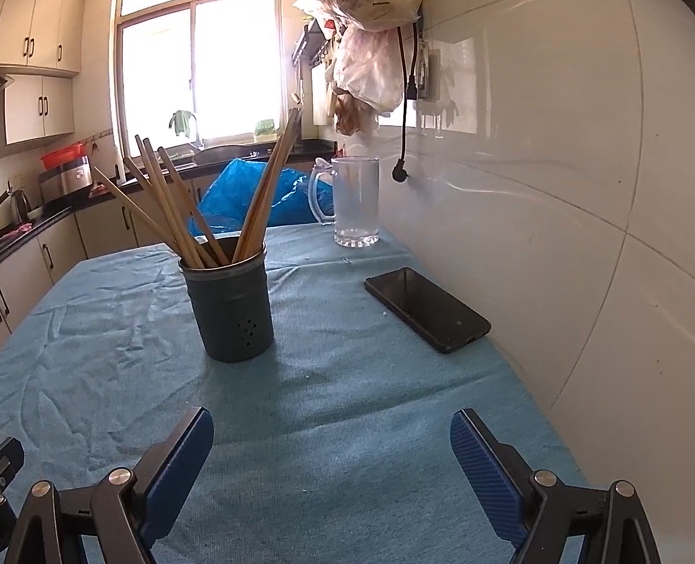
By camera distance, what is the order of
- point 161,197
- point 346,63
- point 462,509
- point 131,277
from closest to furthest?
point 462,509 → point 161,197 → point 131,277 → point 346,63

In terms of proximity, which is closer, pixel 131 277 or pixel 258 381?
pixel 258 381

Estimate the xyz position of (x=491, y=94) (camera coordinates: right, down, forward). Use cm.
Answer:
(22.5, -29.9, 39.5)

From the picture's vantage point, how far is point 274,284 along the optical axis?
42.0 cm

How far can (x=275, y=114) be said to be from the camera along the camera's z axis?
1.86 m

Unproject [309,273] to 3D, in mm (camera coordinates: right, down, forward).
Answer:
(-53, -13, 448)

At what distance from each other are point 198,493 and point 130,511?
0.15 m

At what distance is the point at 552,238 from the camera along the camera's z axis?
0.34 meters

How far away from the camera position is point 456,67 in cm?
45.7

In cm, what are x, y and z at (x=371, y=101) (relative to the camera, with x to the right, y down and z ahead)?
(6.1, -43.1, 66.4)

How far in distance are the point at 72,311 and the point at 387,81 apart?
2.599 ft

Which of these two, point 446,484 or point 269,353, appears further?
point 269,353

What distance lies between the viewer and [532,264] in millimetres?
386

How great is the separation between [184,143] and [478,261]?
80.52 inches

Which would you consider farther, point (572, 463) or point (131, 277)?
point (131, 277)

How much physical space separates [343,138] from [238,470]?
4.463 ft

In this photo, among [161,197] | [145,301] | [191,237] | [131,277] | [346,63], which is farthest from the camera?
[346,63]

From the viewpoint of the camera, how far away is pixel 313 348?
308mm

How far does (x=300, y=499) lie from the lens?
16.6 cm

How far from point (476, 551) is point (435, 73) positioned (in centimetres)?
71.3

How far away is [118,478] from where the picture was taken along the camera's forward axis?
0.179 ft

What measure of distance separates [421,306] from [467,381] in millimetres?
115

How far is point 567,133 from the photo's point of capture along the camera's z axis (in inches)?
11.08
